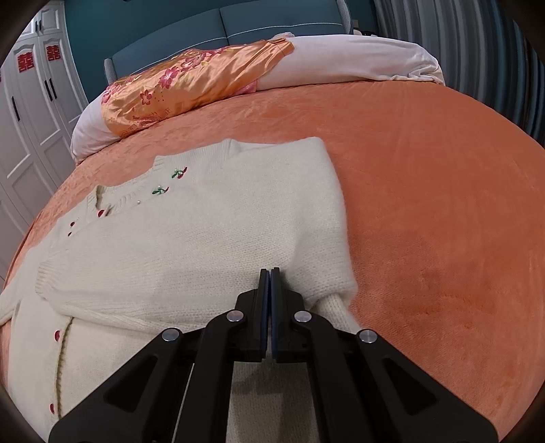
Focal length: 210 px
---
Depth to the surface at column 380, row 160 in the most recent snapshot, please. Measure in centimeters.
Its depth is about 19.1 cm.
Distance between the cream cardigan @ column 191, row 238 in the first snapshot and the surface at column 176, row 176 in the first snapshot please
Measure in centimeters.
My estimate is 11.0 cm.
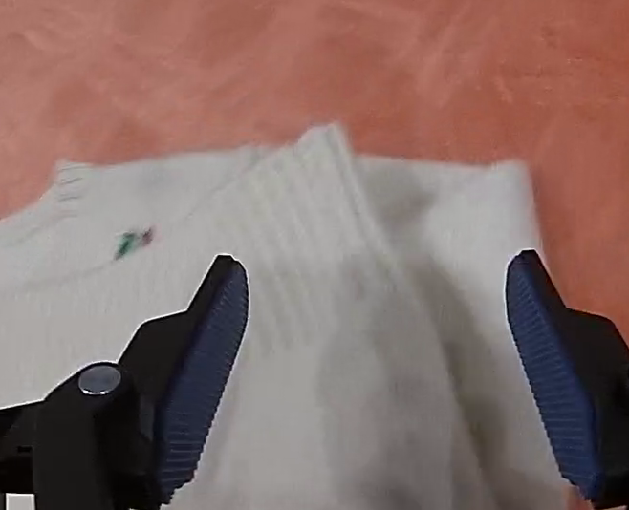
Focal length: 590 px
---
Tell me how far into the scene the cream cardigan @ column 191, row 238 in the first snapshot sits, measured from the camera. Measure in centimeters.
Somewhere near 14.8 cm.
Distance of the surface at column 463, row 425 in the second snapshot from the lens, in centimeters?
The depth is 16.1 cm.
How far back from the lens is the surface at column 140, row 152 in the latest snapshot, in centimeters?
It's roughly 30.3 cm from the lens.
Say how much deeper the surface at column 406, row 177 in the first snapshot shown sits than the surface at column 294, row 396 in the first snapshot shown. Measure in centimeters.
It's 9.1 cm farther away.
